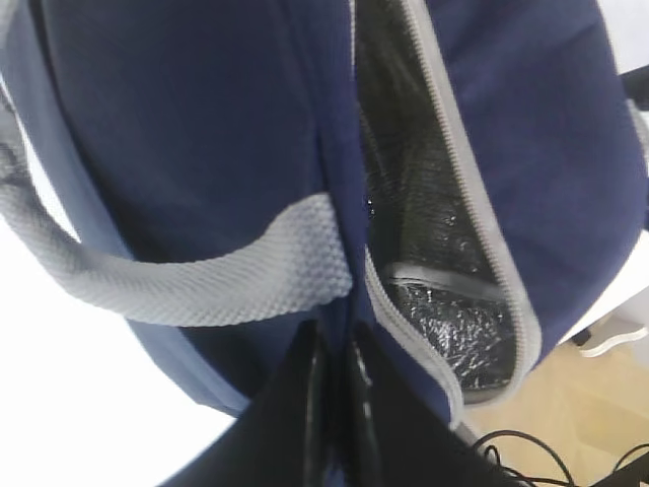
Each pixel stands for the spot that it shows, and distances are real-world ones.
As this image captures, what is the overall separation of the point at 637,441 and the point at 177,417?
1.601m

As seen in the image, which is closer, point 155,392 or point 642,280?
point 155,392

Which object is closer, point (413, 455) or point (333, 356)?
point (413, 455)

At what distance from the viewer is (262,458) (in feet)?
0.219

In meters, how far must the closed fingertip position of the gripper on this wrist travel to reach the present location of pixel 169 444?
0.223

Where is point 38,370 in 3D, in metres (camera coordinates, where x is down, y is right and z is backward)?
(0.078, -0.155, -0.273)

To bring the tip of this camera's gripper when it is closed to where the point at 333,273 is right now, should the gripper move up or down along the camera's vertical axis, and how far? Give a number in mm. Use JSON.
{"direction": "up", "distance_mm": 26}

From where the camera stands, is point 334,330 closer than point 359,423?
No

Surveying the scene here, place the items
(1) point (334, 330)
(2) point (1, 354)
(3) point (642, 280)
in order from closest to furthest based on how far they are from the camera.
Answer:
(1) point (334, 330) → (2) point (1, 354) → (3) point (642, 280)

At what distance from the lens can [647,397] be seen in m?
1.465

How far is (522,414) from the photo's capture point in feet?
4.353

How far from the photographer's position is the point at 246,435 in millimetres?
73

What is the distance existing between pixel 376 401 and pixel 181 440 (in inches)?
10.19

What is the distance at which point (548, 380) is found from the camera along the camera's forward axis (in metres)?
1.356

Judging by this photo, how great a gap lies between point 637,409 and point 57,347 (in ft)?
5.408

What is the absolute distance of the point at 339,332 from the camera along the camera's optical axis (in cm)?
10.6

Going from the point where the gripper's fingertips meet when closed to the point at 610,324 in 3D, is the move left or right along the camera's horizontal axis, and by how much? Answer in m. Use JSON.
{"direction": "right", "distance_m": 0.769}

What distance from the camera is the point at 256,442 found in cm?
7.1

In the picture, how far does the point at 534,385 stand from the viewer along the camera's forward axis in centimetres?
133.8

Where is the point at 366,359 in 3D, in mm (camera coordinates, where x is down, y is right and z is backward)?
(25, 8, -95)

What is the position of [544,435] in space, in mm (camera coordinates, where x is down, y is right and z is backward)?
(560, 590, -1354)

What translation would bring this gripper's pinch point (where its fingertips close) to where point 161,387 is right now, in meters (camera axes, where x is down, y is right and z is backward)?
(0.059, -0.099, -0.177)

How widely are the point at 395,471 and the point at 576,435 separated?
62.68 inches

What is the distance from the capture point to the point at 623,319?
134.4cm

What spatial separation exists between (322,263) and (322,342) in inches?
0.71

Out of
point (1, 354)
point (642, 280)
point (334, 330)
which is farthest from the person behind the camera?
point (642, 280)
